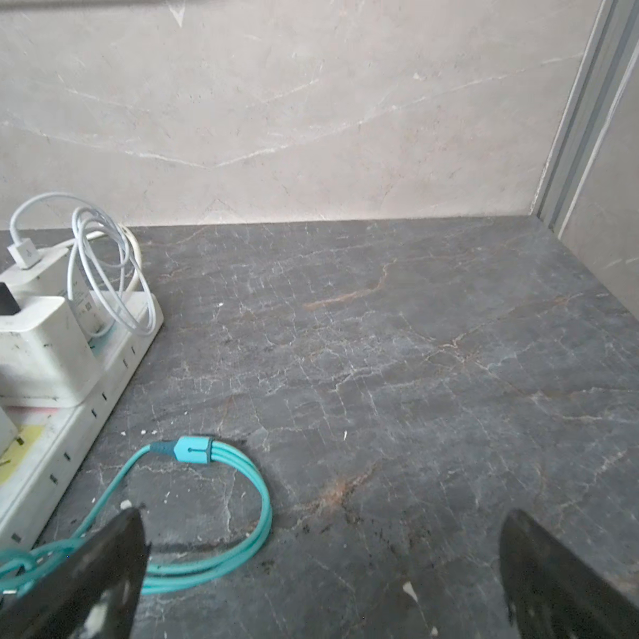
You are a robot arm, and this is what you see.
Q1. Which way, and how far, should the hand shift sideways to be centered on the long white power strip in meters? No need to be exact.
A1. Left 0.16 m

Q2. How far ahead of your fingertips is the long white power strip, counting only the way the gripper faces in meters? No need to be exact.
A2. Around 0.06 m

